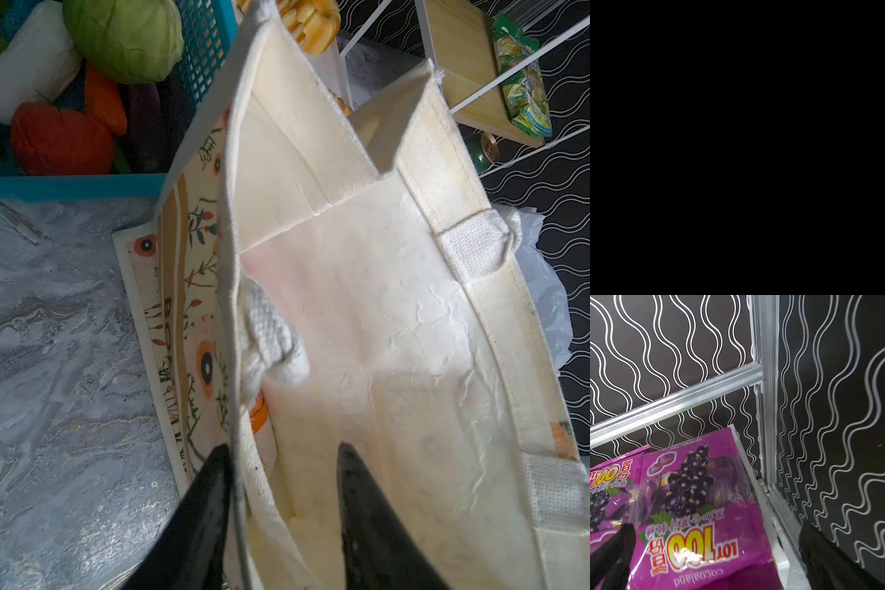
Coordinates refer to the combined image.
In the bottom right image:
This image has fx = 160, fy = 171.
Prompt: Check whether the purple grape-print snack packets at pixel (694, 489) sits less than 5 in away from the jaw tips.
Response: yes

